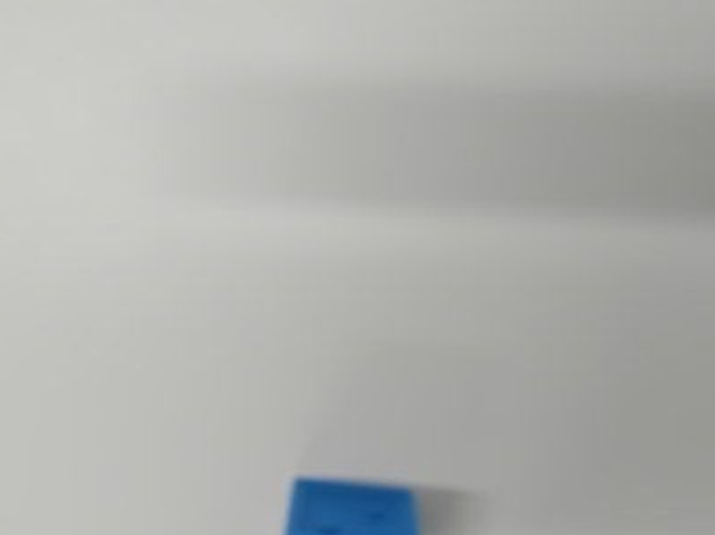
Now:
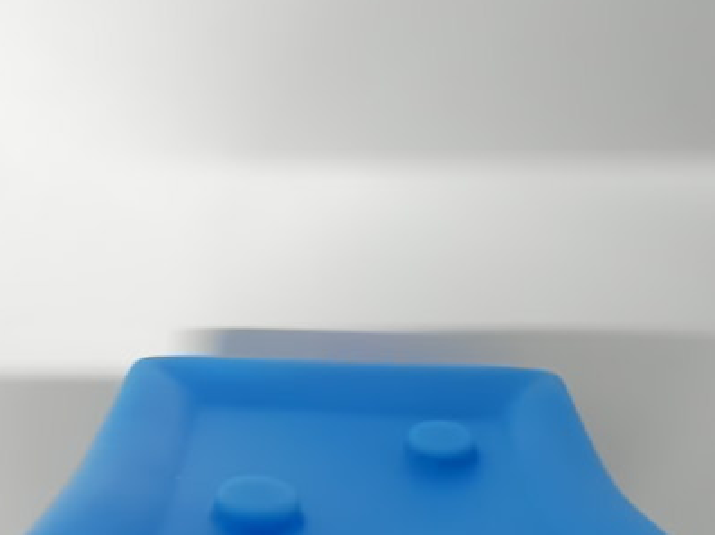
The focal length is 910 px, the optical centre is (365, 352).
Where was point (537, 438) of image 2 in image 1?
[397, 519]
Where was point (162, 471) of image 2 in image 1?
[306, 527]
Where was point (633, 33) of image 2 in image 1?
[433, 402]
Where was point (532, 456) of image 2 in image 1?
[395, 525]
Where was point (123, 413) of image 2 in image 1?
[293, 510]
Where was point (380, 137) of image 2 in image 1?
[360, 426]
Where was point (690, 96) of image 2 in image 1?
[450, 418]
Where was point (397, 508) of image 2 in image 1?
out of view
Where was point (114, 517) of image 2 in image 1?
out of view
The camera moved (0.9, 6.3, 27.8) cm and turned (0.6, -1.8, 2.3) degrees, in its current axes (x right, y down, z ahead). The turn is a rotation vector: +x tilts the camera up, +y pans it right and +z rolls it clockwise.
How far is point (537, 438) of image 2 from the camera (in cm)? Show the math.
In image 1: (397, 519)
Lens distortion: small
With the camera's turn undone = (397, 519) rotated by (-0.6, 1.8, -2.3) degrees = (433, 527)
Disparity in x = 433 - 537 = -104 px
Pixels from centre = 433 - 365 = 68 px
Depth = (focal length * move right - pixels from centre * move ahead) / disparity = (910 * 0.9 - 68 * 27.8) / (-104) = (819 - 1890.4) / (-104) = -1071.4 / (-104) = 10.3 cm
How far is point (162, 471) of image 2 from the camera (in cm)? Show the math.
In image 1: (306, 527)
Lens distortion: small
With the camera's turn undone = (306, 527) rotated by (-0.6, 1.8, -2.3) degrees = (342, 538)
Disparity in x = 342 - 162 = 180 px
Pixels from centre = 342 - 365 = -23 px
Depth = (focal length * move right - pixels from centre * move ahead) / disparity = (910 * 0.9 - (-23) * 27.8) / 180 = (819 - (-639.4)) / 180 = 1458.4 / 180 = 8.1 cm
